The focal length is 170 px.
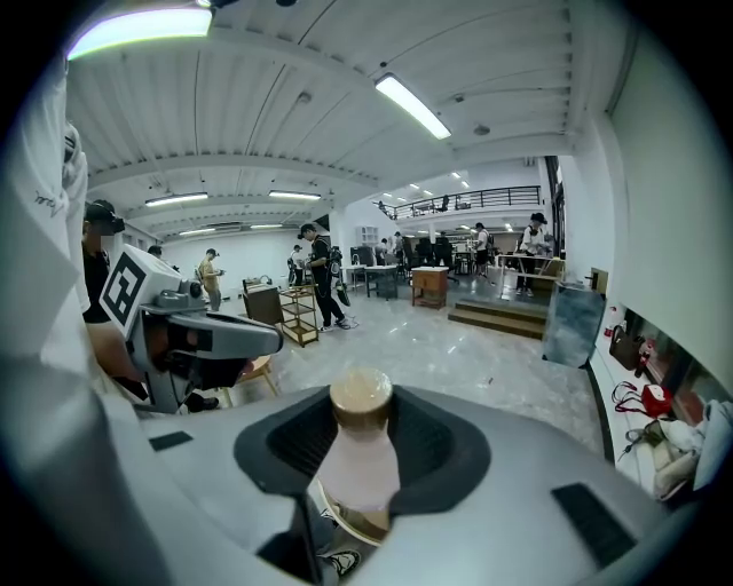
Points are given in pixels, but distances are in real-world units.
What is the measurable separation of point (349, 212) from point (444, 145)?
328.8cm

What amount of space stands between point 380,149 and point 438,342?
3.088 m

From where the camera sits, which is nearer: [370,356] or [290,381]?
[290,381]

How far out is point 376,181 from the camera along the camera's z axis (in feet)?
11.674

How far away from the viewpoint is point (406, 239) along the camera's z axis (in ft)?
12.910

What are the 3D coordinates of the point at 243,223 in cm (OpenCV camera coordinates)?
(-402.8, -250.3, 470.4)

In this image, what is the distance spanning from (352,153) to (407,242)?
7.299 feet

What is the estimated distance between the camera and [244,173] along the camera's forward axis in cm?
230.1

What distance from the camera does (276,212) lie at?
4908 mm

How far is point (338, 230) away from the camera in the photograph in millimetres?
4846

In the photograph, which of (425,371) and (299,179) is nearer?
(425,371)

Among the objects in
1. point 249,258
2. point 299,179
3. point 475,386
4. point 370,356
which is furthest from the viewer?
point 249,258

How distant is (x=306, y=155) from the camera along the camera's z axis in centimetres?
223.8

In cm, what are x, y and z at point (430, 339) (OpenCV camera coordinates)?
(80.5, 49.9, 210.2)

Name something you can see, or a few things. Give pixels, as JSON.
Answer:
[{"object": "container", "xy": [362, 465]}]

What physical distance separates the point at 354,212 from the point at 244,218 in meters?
3.464

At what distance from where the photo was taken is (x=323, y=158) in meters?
2.441

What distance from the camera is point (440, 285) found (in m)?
2.941
